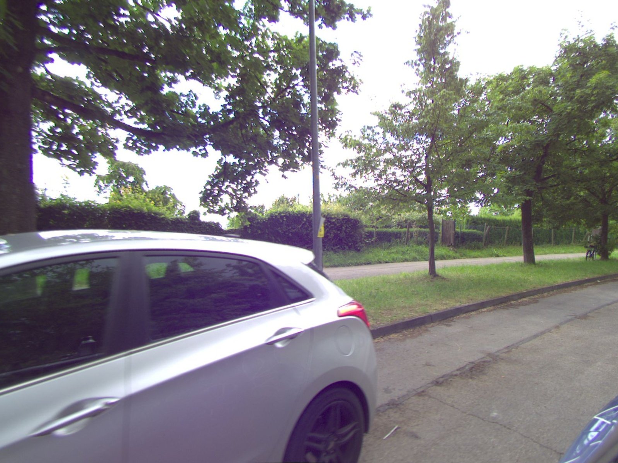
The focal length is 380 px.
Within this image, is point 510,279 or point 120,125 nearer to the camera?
point 120,125

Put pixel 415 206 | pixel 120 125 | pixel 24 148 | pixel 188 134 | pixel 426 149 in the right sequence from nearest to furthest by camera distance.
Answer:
pixel 24 148 < pixel 120 125 < pixel 188 134 < pixel 426 149 < pixel 415 206

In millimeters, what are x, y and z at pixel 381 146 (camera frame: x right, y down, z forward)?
(1901, -2161, 10097)

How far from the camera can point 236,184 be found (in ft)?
25.8

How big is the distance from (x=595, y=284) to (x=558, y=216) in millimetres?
10141

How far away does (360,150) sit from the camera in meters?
12.1

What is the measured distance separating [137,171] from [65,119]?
731 inches

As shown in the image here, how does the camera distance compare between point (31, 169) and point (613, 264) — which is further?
point (613, 264)

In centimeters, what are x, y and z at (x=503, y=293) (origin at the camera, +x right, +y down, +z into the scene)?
(424, 131, 853)

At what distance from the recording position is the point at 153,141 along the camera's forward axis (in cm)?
623

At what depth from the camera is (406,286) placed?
9.15m

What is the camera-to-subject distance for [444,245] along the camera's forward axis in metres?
23.5

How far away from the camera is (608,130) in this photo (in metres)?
17.6

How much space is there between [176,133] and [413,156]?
6.64 meters

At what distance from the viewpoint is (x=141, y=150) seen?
20.4 feet

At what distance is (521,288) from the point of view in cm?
932

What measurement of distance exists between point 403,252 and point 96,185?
18.7 m

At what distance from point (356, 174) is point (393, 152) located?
6.98ft

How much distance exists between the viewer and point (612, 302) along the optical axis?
846 cm

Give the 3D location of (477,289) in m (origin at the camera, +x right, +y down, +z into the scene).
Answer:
(3.79, 1.25, 8.78)

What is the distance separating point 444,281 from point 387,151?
4513mm

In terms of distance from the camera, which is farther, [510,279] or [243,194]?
[510,279]

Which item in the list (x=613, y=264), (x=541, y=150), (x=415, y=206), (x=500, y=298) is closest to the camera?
(x=500, y=298)
